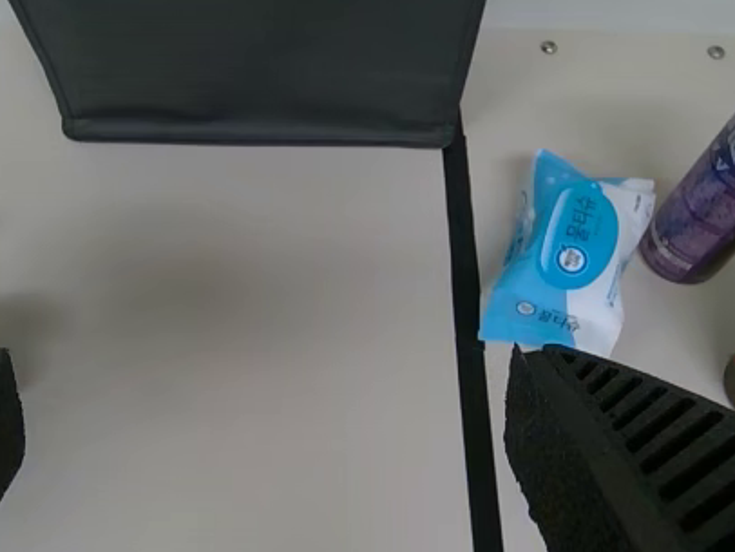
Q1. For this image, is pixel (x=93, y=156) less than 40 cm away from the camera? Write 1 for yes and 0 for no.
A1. 0

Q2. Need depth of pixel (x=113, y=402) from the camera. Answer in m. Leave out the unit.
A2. 0.440

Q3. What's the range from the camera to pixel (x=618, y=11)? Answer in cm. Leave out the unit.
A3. 61.8

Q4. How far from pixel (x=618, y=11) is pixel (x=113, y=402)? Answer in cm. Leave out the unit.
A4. 50.7

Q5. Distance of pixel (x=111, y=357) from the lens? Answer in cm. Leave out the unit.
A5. 45.4

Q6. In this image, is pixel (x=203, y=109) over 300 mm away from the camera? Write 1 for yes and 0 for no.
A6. 1

